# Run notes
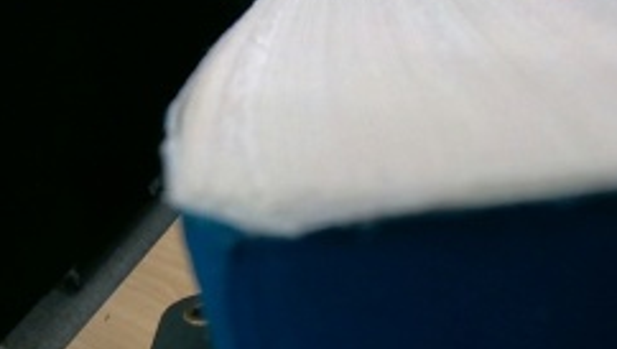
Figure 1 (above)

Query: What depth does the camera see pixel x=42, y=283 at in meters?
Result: 1.60 m
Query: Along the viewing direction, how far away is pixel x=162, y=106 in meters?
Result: 1.78 m
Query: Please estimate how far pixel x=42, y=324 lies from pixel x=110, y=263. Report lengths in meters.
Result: 0.25 m
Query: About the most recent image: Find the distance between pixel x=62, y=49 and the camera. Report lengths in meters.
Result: 1.49 m
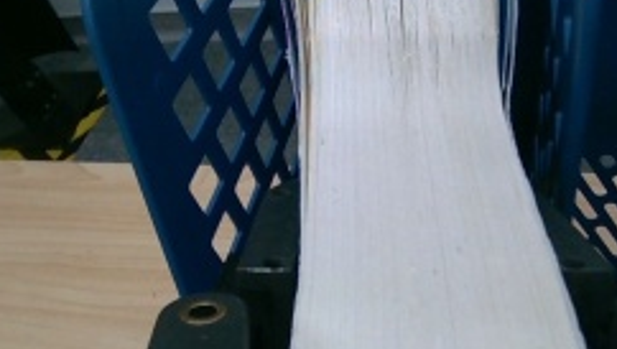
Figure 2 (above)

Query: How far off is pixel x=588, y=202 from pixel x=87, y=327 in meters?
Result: 0.32 m
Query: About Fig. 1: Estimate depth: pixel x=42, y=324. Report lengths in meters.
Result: 1.68 m
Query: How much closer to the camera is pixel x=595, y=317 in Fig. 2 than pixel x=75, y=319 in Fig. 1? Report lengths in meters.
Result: 1.57 m
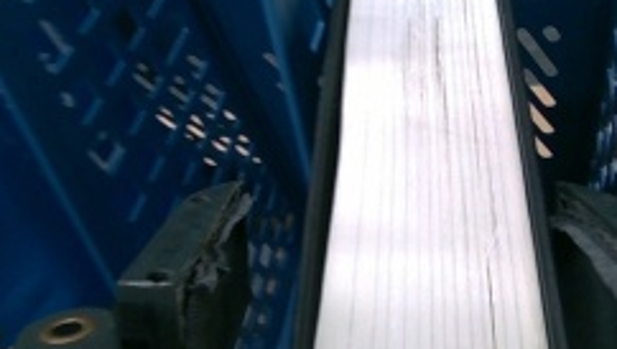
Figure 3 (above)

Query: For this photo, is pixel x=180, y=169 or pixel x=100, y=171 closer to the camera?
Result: pixel x=100, y=171
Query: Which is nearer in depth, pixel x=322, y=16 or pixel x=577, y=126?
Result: pixel x=322, y=16
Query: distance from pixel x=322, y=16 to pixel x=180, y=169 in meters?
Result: 0.11 m
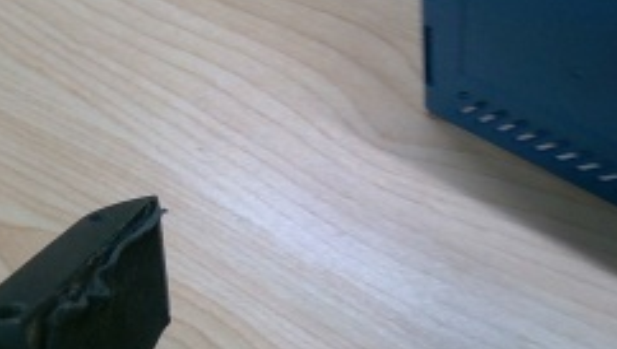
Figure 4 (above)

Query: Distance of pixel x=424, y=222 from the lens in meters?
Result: 0.17 m
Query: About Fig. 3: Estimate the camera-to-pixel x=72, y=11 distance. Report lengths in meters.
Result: 0.18 m
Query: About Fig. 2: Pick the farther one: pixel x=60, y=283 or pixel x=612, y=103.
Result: pixel x=60, y=283
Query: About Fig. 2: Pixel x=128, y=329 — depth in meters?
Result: 0.37 m
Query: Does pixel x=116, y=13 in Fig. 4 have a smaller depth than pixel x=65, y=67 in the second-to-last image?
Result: no
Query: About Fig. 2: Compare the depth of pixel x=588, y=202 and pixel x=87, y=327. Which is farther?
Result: pixel x=87, y=327
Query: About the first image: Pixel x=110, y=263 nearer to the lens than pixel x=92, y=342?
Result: no
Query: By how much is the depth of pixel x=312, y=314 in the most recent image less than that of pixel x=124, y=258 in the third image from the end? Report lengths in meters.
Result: 0.25 m
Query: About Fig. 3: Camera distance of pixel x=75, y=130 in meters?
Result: 0.18 m
